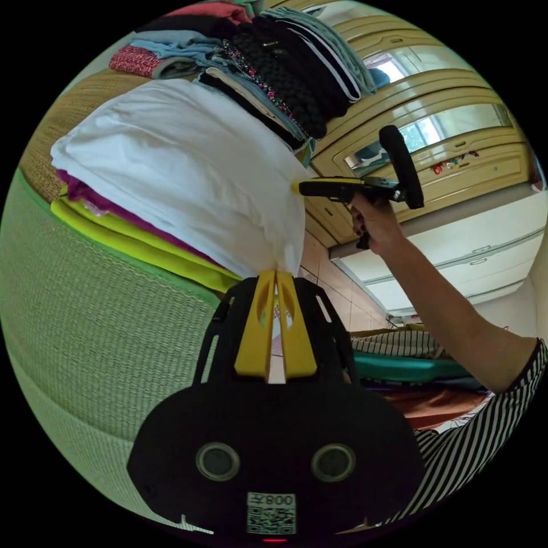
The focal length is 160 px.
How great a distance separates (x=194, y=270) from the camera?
0.184 meters

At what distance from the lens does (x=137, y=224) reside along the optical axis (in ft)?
0.430

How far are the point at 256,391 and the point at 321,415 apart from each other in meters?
0.024

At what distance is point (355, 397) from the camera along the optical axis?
0.045 m

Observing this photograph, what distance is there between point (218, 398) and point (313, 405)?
3.3 cm

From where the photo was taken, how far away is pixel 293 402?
0.046 m

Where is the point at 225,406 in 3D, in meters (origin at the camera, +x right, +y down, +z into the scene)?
(-0.017, 0.044, 0.044)

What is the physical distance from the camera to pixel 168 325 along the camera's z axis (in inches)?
6.38

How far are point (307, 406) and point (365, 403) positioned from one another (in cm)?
2.2

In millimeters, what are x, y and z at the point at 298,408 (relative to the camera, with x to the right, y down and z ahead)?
(8, 44, 44)

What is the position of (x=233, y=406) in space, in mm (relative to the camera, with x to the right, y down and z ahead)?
(-14, 44, 44)

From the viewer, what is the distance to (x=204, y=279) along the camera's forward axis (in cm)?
19.1

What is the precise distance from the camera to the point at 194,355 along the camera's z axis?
0.571 ft

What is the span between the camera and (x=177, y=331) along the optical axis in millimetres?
167

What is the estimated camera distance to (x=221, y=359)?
6.4cm
